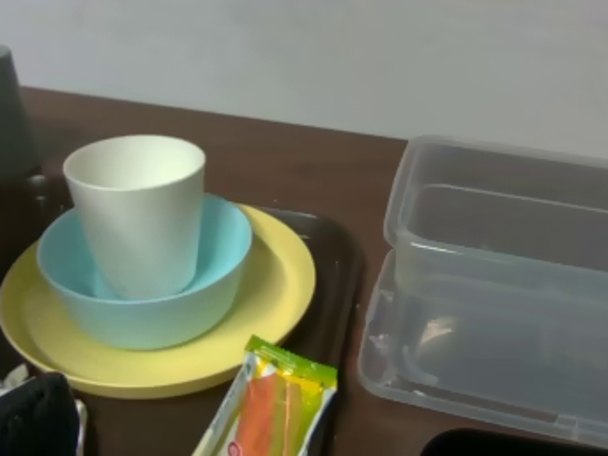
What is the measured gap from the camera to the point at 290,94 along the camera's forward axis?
0.60 m

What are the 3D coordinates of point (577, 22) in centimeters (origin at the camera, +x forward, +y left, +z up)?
(50.1, -25.1, 18.9)

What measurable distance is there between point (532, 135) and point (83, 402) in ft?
1.53

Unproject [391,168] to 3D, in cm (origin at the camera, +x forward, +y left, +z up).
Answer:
(54.0, -8.4, 5.6)

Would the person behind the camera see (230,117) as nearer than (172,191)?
No

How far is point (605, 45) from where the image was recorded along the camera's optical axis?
50.4 cm

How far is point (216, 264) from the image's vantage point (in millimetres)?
358

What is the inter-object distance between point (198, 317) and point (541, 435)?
0.618ft

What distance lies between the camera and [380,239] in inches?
17.26

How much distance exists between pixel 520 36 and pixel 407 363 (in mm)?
361

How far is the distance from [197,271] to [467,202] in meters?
0.18

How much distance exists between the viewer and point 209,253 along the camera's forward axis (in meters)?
0.36

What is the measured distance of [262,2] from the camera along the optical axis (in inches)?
22.29

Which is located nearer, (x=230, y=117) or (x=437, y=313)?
(x=437, y=313)

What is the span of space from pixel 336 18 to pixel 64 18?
29.8 cm

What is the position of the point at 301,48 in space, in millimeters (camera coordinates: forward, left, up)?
(578, 2, 182)

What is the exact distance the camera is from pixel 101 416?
292mm

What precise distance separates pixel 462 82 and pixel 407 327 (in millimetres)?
342

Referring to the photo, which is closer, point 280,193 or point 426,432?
point 426,432

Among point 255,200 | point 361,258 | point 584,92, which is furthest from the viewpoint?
point 584,92

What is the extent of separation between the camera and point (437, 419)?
29.6 cm

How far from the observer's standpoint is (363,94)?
0.58m

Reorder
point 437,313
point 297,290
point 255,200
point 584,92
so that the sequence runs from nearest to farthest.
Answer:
point 437,313 < point 297,290 < point 255,200 < point 584,92
